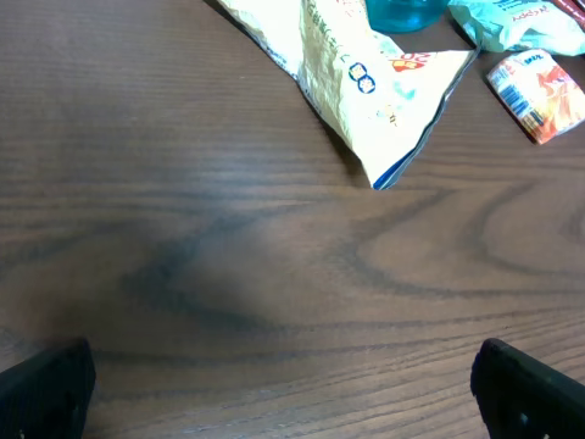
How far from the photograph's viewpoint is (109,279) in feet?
0.622

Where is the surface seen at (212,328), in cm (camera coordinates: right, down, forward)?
(-4.0, 5.4, 19.6)

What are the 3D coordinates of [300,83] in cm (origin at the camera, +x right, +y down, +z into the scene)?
(0.5, -9.3, 27.2)

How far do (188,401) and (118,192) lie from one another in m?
0.112

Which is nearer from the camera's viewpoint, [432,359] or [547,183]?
[432,359]

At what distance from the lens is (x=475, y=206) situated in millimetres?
282

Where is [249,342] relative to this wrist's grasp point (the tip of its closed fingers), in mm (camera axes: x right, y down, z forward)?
(-18, 28, 103)

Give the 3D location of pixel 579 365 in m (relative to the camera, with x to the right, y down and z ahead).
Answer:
(0.182, 0.093, 0.255)

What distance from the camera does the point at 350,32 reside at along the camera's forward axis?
224mm

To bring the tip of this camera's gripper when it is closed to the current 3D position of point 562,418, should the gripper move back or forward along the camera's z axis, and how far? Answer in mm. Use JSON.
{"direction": "back", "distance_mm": 27}

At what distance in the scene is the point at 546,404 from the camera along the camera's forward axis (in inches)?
2.82

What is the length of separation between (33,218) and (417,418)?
221mm

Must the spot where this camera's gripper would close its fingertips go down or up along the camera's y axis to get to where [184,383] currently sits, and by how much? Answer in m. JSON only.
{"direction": "down", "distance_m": 0.042}

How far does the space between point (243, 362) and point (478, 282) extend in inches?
6.29

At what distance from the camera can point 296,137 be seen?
258 millimetres

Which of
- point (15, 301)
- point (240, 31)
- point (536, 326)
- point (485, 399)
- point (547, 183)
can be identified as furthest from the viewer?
point (547, 183)

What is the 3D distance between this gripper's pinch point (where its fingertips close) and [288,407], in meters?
0.113

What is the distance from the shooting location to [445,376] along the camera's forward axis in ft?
0.735

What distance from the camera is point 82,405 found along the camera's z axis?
3.81 inches

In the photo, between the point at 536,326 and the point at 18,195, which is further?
the point at 536,326

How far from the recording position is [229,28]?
0.278 metres

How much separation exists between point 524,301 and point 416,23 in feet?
0.757

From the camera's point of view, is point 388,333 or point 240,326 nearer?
point 240,326

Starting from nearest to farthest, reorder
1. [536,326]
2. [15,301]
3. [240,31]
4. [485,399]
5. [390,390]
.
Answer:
[485,399] < [15,301] < [390,390] < [536,326] < [240,31]

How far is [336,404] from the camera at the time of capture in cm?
20.0

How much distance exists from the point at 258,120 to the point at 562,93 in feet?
0.801
